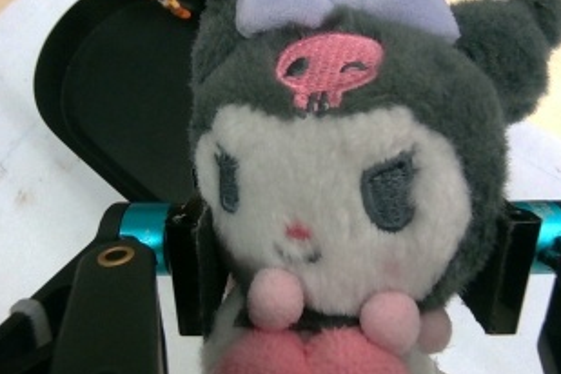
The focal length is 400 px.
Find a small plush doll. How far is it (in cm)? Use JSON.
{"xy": [364, 84], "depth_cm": 5.2}
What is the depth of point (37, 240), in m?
0.300
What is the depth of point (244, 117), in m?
0.055
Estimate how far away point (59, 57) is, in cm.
32.7
